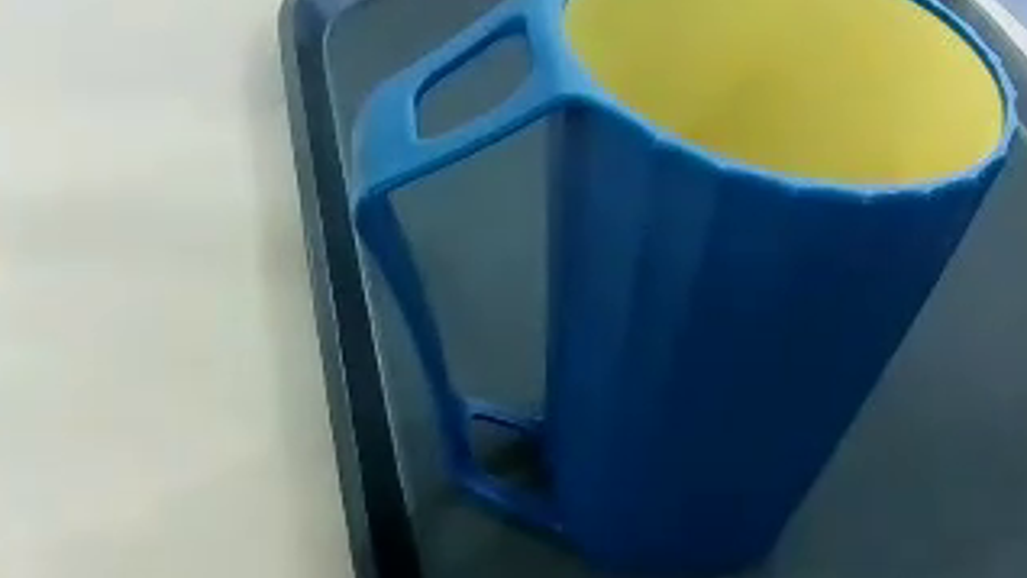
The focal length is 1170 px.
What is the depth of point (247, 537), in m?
0.253
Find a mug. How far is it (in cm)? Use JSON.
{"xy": [708, 253], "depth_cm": 16.9}
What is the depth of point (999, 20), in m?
0.440
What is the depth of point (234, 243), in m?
0.315
